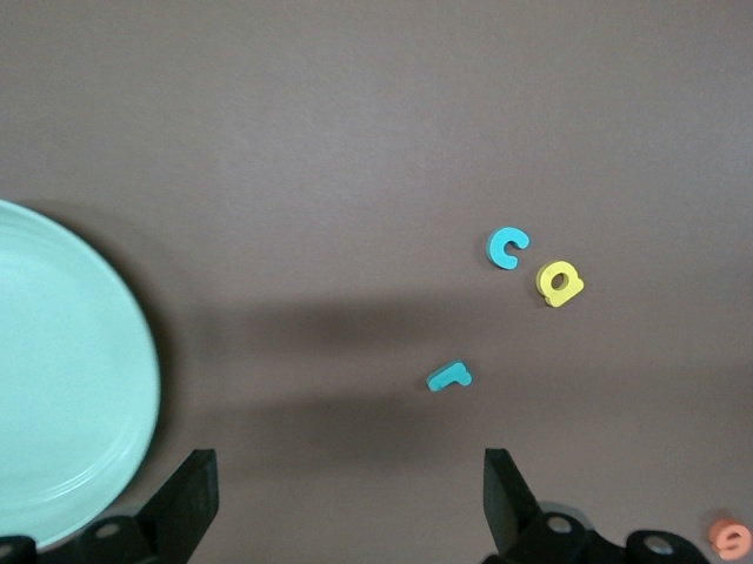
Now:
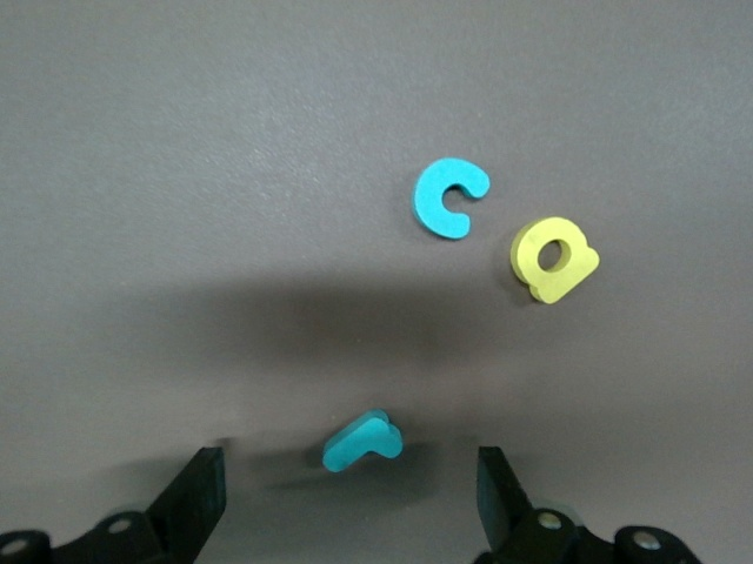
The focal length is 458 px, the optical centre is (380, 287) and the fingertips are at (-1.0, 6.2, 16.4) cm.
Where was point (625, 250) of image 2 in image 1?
[598, 281]
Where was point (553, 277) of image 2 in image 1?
[558, 293]
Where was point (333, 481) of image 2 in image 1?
[431, 397]
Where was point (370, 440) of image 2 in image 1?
[454, 375]
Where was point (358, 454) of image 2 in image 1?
[447, 382]
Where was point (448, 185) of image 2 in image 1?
[507, 241]
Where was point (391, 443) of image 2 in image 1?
[465, 377]
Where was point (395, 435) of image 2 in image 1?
[468, 373]
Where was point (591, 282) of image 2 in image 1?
[578, 297]
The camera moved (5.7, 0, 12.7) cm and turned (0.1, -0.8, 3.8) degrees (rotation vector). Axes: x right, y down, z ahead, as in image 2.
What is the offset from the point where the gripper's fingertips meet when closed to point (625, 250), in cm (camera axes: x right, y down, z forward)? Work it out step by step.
Match in image 1: (598, 281)
Lens distortion: small, but the parallax is too slight for a reliable depth
Estimated depth ≈ 16.0 cm
Right of the camera = (x - centre x) · depth / focal length = (625 - 380) · 16.0 / 458 = 8.6 cm
Down from the camera = (y - centre y) · depth / focal length = (250 - 287) · 16.0 / 458 = -1.3 cm
From the fingertips = (right, down, depth) - fingertips = (8.6, -1.3, 16.0) - (-1.0, 6.2, 16.4) = (9.6, -7.5, -0.4) cm
Between the fingers? no
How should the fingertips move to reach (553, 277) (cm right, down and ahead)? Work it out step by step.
Match in image 1: (558, 293)
Lens distortion: small, but the parallax is too slight for a reliable depth
Estimated depth ≈ 15.3 cm
Right of the camera = (x - centre x) · depth / focal length = (553 - 380) · 15.3 / 458 = 5.8 cm
Down from the camera = (y - centre y) · depth / focal length = (277 - 287) · 15.3 / 458 = -0.3 cm
From the fingertips = (right, down, depth) - fingertips = (5.8, -0.3, 15.3) - (-1.0, 6.2, 16.4) = (6.8, -6.5, -1.1) cm
Between the fingers? no
